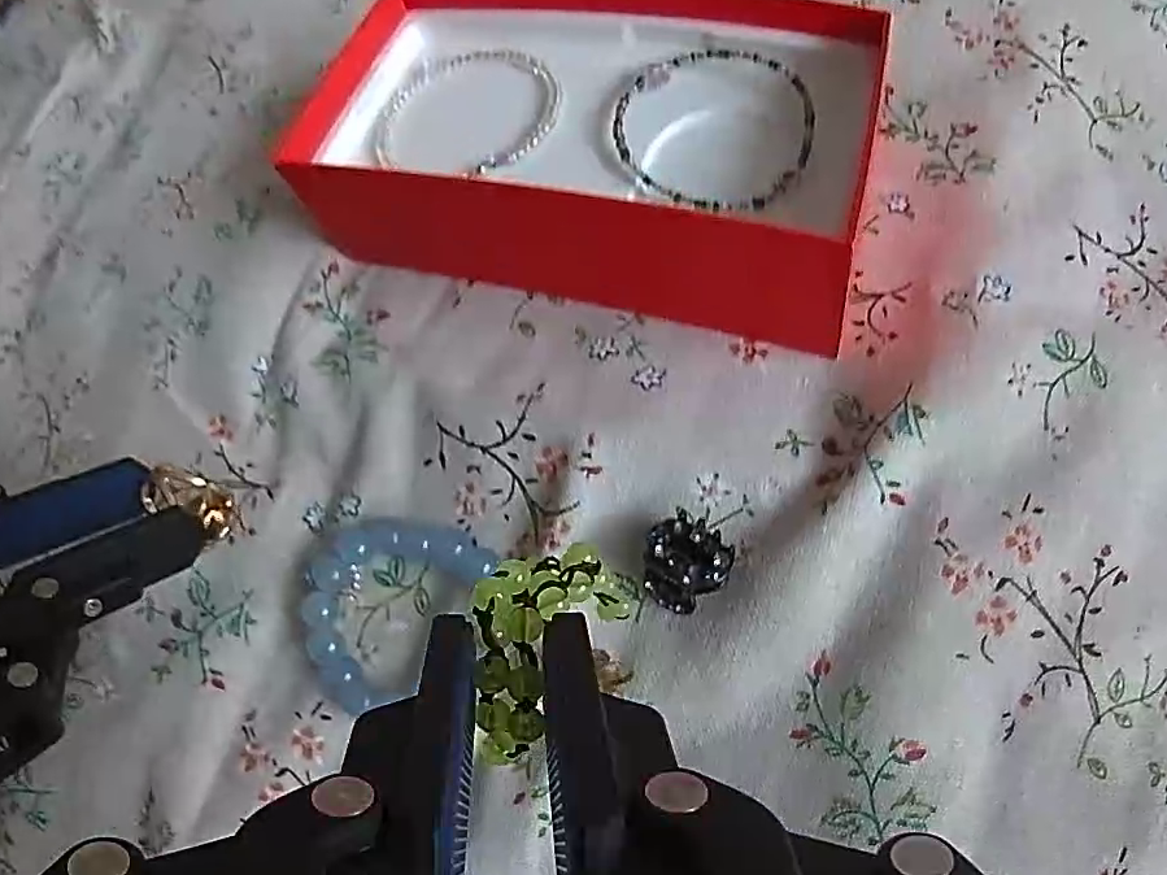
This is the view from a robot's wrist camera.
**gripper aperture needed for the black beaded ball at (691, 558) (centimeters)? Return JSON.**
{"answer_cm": 2.4}

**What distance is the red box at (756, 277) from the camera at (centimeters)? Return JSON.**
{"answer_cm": 20.1}

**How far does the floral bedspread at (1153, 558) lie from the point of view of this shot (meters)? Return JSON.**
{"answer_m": 0.162}

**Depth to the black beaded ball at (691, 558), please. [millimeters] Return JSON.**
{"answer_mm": 202}

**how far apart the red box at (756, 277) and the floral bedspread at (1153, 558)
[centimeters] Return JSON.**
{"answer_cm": 13.7}

